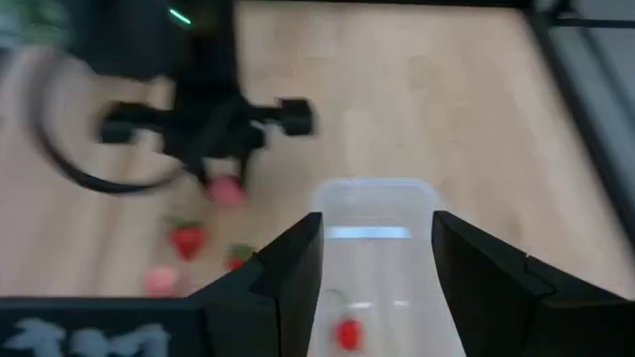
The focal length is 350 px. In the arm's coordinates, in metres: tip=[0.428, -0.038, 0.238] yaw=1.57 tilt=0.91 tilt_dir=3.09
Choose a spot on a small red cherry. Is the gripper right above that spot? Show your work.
Small red cherry: pixel (347, 329)
Going straight down, the gripper lands at: (337, 325)
Gap right in the picture ≈ 0.008 m
Gap up in the picture ≈ -0.006 m
Picture right, in the arm's axes = (cos(yaw), sin(yaw)) = (cos(1.57), sin(1.57)) = (0.001, 1.000)
Picture up, in the arm's axes = (-sin(yaw), cos(yaw)) = (-1.000, 0.001)
Move = gap right × picture right + gap up × picture up = 0.008 × (0.001, 1.000) + (-0.006) × (-1.000, 0.001) = (0.006, 0.008) m
New position = tip + move = (0.428, -0.038) + (0.006, 0.008) = (0.434, -0.030) m
Distance to move = √(0.006² + 0.008²) = 0.010 m
Lined up (within 0.02 m)? 0.010 < 0.02, so yes
